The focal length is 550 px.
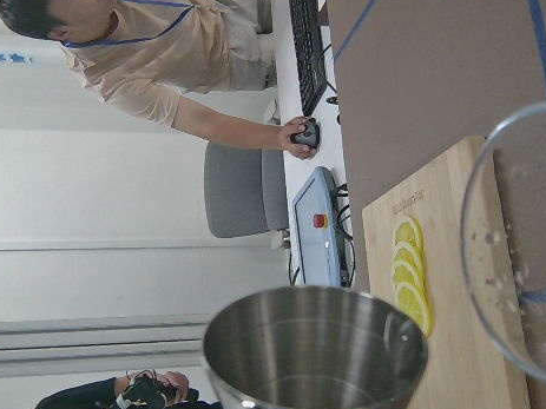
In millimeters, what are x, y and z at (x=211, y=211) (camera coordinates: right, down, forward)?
(-254, 30, 2267)

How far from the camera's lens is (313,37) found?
1.21m

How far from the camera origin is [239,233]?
2.26 m

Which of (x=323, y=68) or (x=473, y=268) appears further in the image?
(x=323, y=68)

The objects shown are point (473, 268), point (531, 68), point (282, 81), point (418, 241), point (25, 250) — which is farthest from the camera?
point (25, 250)

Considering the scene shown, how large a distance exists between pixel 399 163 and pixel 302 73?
0.72 meters

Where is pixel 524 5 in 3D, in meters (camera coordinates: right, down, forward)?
(0.191, -0.152, 0.423)

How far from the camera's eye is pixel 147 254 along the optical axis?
2.60 m

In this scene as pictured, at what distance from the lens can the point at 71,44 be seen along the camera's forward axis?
1406mm

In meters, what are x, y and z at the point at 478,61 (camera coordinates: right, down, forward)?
(0.177, -0.123, 0.479)

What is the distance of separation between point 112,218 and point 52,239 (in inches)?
11.34

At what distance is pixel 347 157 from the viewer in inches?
30.72

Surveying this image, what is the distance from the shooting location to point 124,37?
4.869 feet

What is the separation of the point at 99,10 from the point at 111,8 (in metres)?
0.04

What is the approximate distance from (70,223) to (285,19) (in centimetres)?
159.6

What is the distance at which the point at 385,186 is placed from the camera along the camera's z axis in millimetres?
659

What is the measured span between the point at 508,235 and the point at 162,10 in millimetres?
1330

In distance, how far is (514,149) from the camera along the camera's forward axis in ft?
1.42

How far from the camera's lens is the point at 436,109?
54.6 centimetres

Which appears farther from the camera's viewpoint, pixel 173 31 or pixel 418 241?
pixel 173 31

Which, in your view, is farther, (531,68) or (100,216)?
(100,216)

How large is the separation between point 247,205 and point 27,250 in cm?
107.4

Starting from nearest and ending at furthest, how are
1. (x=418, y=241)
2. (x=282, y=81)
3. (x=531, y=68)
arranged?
1. (x=531, y=68)
2. (x=418, y=241)
3. (x=282, y=81)
